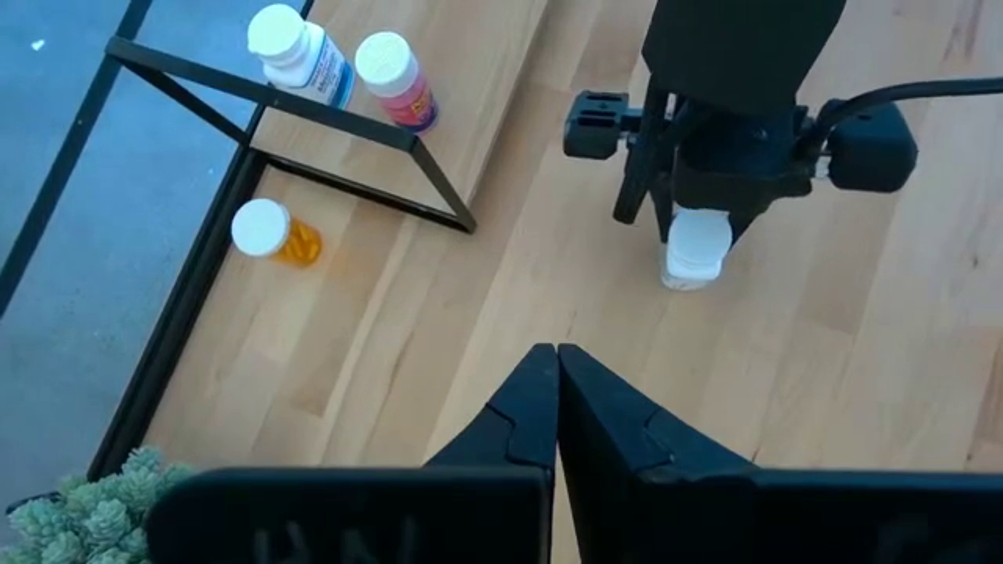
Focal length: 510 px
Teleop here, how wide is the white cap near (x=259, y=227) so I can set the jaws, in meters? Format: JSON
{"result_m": 0.05}
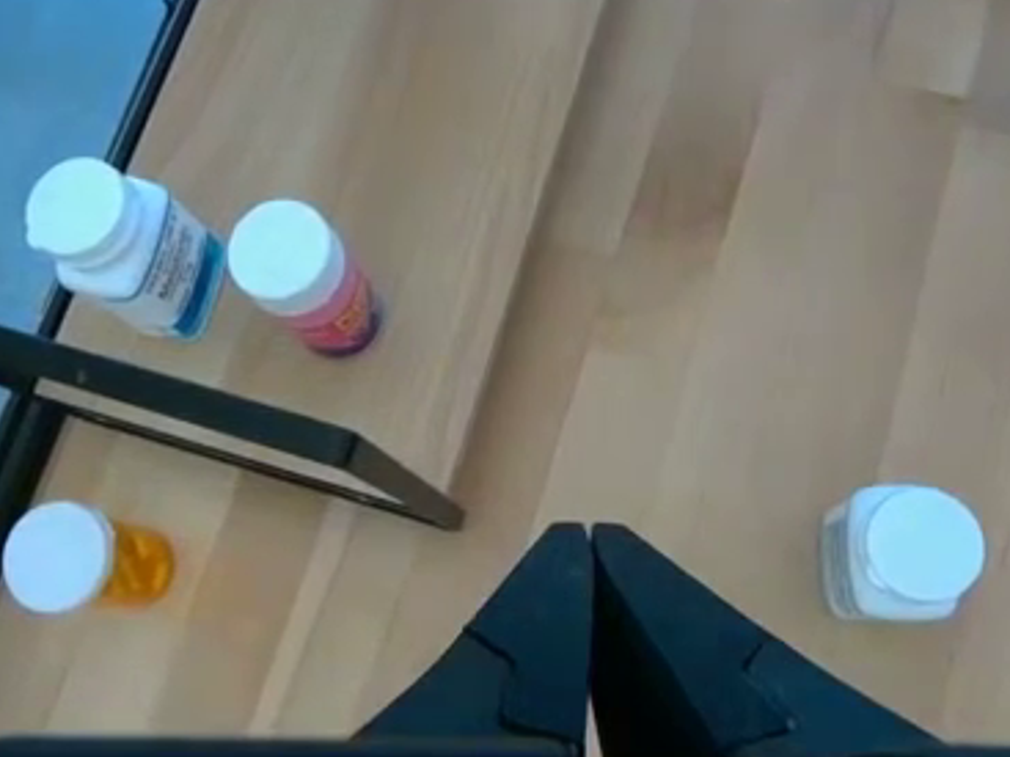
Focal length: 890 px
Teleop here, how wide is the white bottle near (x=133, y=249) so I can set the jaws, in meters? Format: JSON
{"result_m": 0.05}
